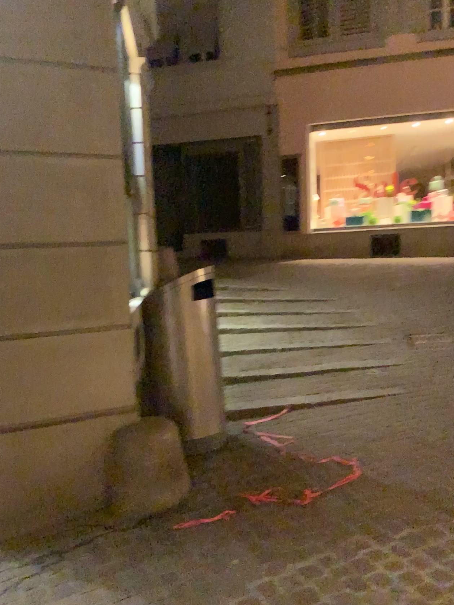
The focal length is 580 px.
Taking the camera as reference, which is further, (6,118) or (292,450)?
(292,450)

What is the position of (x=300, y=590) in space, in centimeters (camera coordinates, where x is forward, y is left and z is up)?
(232, -30, -116)

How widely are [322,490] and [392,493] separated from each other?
1.19 ft

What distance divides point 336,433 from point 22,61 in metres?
2.87

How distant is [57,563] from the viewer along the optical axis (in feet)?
8.94

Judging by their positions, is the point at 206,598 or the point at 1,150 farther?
the point at 1,150

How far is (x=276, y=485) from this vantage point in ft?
10.5

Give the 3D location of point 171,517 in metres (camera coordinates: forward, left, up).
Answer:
(3.00, 0.29, -1.12)

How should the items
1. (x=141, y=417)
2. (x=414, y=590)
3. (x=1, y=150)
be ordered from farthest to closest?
(x=141, y=417) > (x=1, y=150) > (x=414, y=590)

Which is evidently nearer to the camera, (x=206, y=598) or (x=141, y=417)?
(x=206, y=598)

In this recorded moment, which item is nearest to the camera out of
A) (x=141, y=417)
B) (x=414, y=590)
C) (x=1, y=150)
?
(x=414, y=590)

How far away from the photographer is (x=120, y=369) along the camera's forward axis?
10.7 feet

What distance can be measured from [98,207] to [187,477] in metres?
1.63

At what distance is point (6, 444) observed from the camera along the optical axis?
9.89 feet

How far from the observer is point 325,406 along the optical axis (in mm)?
4234

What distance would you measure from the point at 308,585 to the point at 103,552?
1020 millimetres

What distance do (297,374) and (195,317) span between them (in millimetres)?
1620

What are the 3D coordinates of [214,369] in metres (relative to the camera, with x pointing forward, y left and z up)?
(3.75, 0.08, -0.43)

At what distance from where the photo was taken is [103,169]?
10.3 feet

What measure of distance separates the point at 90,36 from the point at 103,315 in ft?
4.90

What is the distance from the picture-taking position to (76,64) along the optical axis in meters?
3.05

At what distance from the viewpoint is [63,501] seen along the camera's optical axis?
124 inches

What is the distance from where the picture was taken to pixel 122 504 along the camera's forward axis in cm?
314
